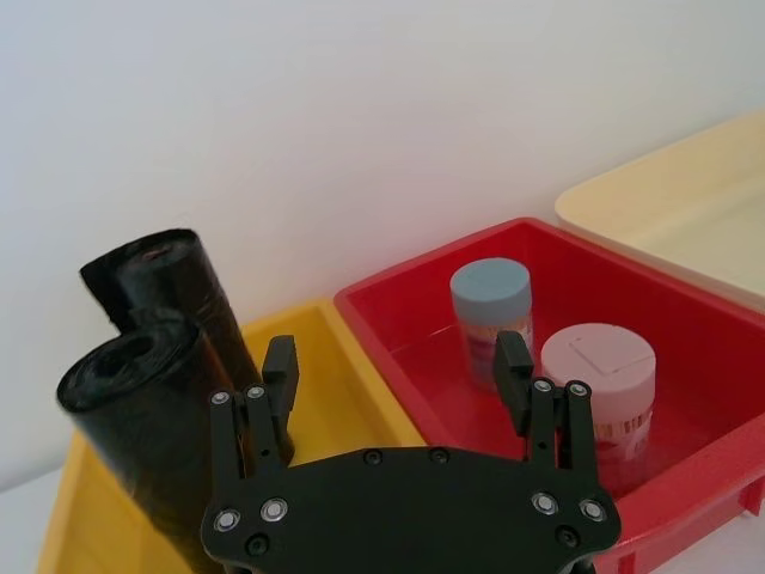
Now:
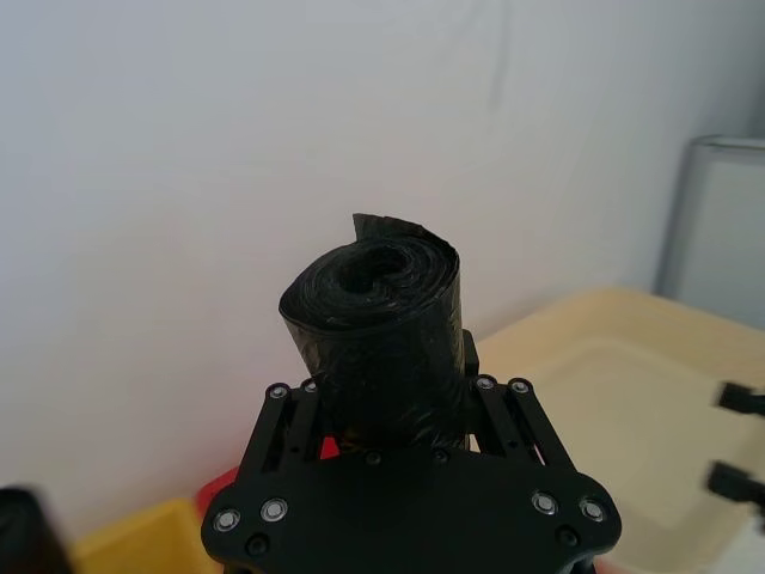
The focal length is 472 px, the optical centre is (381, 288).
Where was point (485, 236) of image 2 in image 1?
[629, 31]
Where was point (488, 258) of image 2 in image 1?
[633, 63]
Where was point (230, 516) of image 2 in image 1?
on the gripper
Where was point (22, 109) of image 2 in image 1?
out of view
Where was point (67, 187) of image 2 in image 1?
out of view
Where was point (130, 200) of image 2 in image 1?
out of view
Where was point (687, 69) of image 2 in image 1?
out of view
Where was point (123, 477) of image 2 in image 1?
[267, 279]
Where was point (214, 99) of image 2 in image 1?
out of view
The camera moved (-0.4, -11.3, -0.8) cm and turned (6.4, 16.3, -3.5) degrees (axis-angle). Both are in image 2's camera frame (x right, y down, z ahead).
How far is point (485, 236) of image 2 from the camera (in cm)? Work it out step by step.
In image 1: (629, 31)
Lens distortion: small
With the camera's turn undone = (629, 31) rotated by (-6.4, -16.3, 3.5) degrees = (480, 126)
Shift in y = 126 - 236 = -110 px
Pixels from centre = 126 - 288 = -162 px
Depth = (focal length * move down - pixels from centre * move ahead) / shift = (472 * (-11.3) - (-162) * (-0.8)) / (-110) = (-5333.6 - 129.6) / (-110) = -5463.2 / (-110) = 49.7 cm
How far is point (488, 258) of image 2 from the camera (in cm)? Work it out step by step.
In image 1: (633, 63)
Lens distortion: small
With the camera's turn undone = (633, 63) rotated by (-6.4, -16.3, 3.5) degrees = (483, 153)
Shift in y = 153 - 258 = -105 px
Pixels from centre = 153 - 288 = -135 px
Depth = (focal length * move down - pixels from centre * move ahead) / shift = (472 * (-11.3) - (-135) * (-0.8)) / (-105) = (-5333.6 - 108) / (-105) = -5441.6 / (-105) = 51.8 cm
